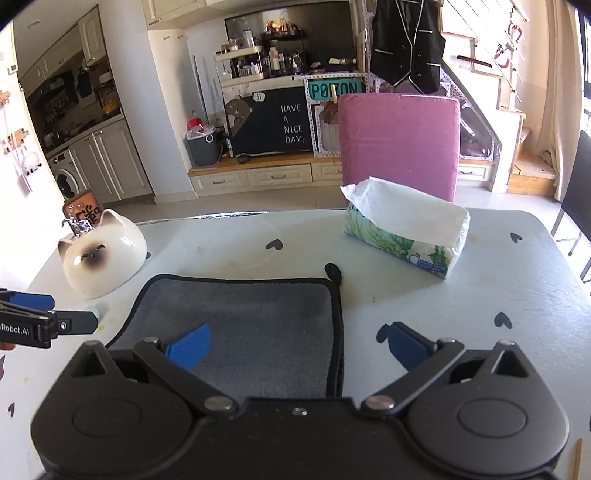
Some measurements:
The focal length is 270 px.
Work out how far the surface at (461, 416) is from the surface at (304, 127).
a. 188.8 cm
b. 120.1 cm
a.
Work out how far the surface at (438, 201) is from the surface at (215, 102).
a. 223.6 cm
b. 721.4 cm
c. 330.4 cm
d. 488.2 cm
a.
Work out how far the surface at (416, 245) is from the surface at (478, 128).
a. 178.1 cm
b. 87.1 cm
a.
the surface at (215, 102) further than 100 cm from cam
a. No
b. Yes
b.
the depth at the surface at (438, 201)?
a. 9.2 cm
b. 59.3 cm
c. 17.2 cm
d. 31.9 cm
d.
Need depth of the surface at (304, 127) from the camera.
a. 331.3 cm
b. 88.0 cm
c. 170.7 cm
c.
